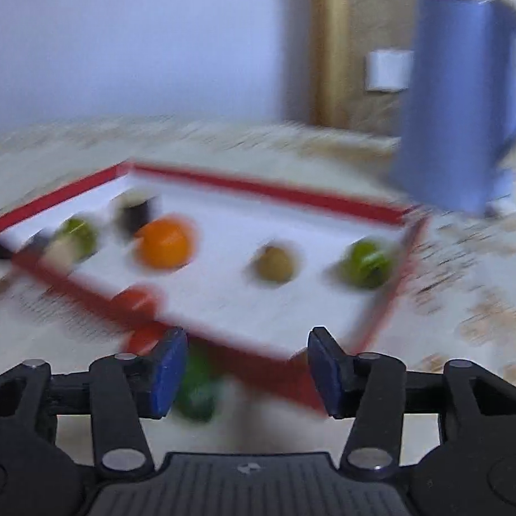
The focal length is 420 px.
### the blue kettle vs the small brown fruit, which is further away
A. the small brown fruit
B. the blue kettle
B

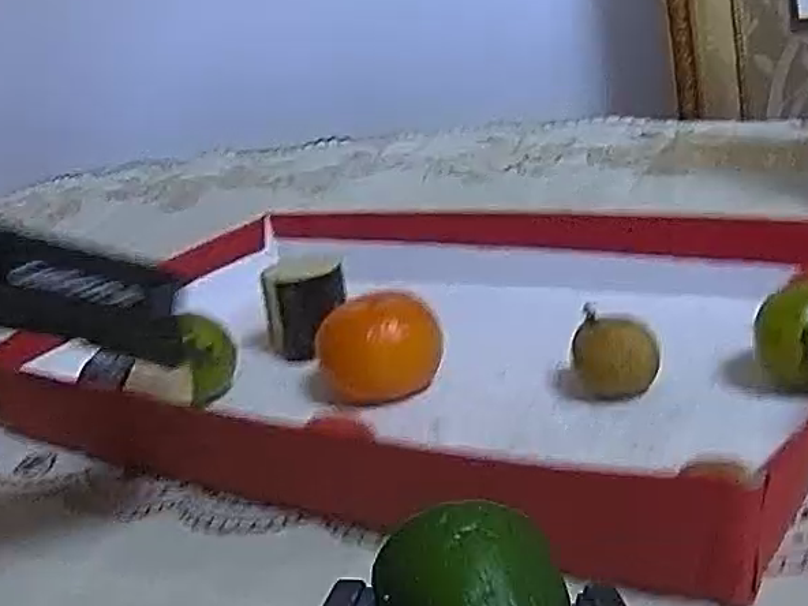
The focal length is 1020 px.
### the brown longan vs the red-rimmed tray, which is further away
A. the brown longan
B. the red-rimmed tray
A

